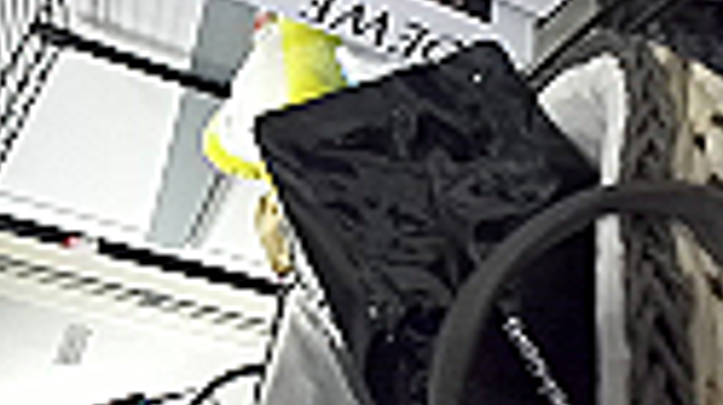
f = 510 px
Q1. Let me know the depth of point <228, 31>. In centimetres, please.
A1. approximately 73.3 centimetres

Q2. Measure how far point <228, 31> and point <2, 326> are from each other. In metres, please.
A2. approximately 2.435 metres

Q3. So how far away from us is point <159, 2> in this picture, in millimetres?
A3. approximately 767 millimetres

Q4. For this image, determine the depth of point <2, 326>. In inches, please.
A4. approximately 95.3 inches

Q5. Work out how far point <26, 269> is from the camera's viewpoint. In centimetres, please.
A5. approximately 247.3 centimetres

